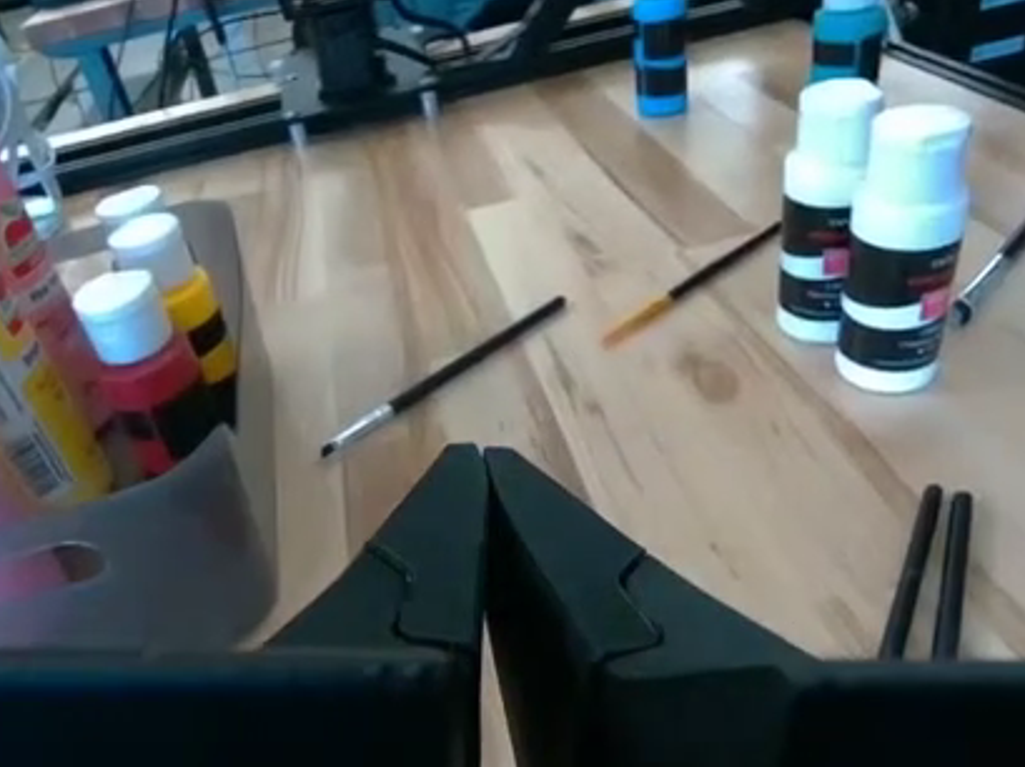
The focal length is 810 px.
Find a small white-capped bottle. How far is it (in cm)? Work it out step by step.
Position in the image: (913, 201)
Endpoints: (880, 392), (928, 105)
Apparent size = sqrt((928 - 880)**2 + (392 - 105)**2) = 291 px
True size ~ 10.1 cm
Depth = focal length * true size / apparent size = 810 * 10.1 / 291 = 28.1 cm
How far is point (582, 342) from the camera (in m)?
0.36
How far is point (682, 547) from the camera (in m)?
0.26
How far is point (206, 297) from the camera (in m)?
0.31
